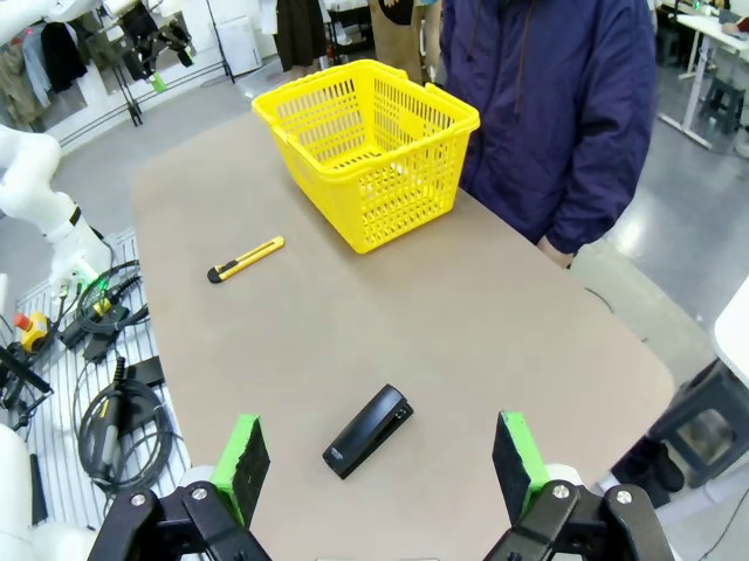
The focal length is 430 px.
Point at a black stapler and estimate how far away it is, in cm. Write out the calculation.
Position in the image: (389, 409)
Edge pixels: (331, 467), (403, 395)
Apparent size = sqrt((403 - 331)^2 + (467 - 395)^2) = 102 px
Actual size ≈ 11.3 cm
Distance from the camera = focal length * actual size / apparent size = 430 * 11.3 / 102 = 47.6 cm
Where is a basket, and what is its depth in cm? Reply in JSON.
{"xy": [372, 143], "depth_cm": 86.0}
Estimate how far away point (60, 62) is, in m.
2.576
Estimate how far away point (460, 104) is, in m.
0.594
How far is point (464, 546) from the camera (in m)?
0.389
